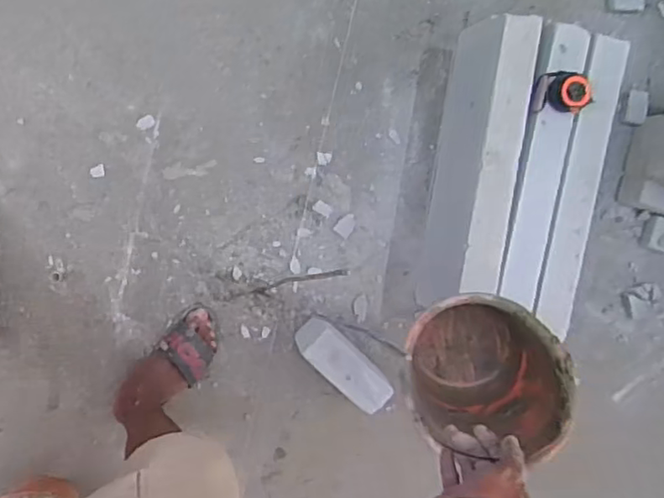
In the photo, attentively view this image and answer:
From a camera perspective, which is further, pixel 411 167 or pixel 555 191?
pixel 411 167

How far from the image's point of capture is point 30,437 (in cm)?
123.0

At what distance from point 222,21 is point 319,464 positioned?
976mm

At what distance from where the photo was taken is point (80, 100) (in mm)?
1188

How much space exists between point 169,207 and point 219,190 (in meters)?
0.110

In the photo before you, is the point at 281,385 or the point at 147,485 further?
the point at 281,385

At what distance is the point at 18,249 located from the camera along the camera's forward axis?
1185 mm

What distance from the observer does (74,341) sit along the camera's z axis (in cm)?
124.0

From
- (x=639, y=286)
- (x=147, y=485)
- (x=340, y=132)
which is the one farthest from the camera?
(x=639, y=286)

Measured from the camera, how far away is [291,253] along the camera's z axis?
133.5 cm

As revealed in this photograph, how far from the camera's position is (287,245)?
4.371 feet

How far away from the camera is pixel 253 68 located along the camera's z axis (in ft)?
4.184

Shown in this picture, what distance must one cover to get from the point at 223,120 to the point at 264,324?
0.443m

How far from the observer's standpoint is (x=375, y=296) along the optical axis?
1397 mm

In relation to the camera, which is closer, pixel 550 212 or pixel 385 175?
pixel 550 212

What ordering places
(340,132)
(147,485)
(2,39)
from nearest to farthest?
(147,485)
(2,39)
(340,132)

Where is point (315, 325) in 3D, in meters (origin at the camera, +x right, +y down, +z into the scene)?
(-0.039, 0.158, 1.318)

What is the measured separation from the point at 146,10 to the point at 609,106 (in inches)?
36.52

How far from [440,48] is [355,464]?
92.8 centimetres

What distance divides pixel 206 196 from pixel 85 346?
15.79 inches

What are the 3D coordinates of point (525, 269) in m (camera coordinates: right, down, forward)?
(0.369, 0.038, 1.267)

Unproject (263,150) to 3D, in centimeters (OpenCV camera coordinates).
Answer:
(-14.9, -21.1, 130.7)

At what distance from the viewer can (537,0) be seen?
1.431m
